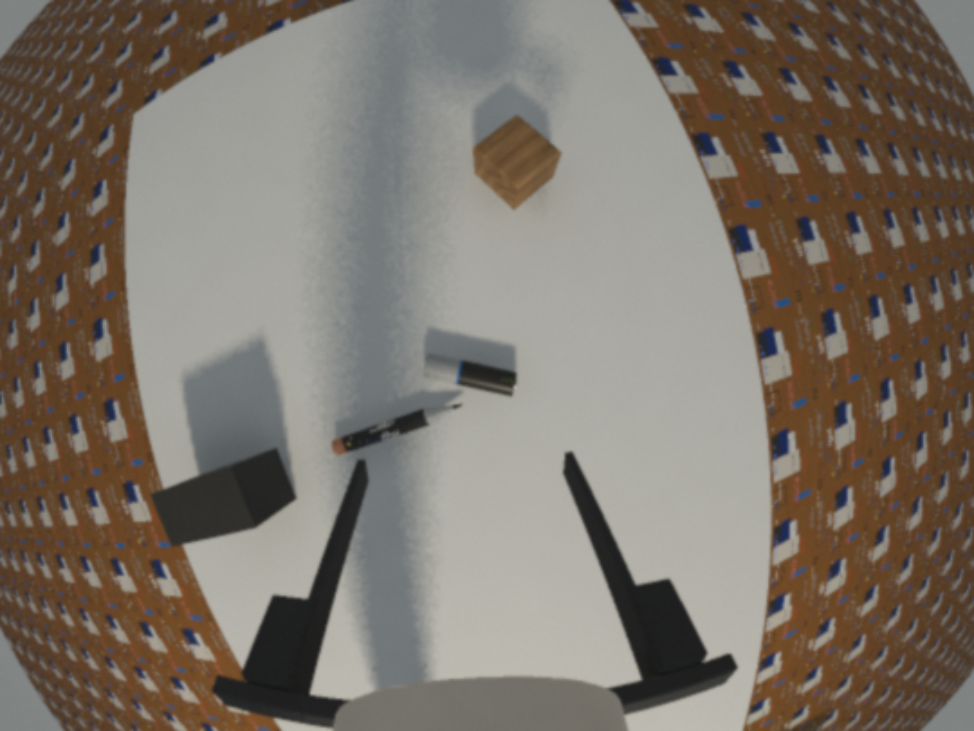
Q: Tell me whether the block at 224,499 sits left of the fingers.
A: Yes.
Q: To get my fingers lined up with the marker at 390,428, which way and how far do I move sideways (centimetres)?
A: 5.1 cm left.
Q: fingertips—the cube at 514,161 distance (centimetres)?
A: Approximately 20.2 cm.
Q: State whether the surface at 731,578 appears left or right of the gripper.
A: Right.
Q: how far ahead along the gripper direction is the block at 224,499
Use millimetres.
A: Approximately 51 mm.
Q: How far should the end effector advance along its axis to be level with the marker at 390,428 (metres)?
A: Approximately 0.109 m.
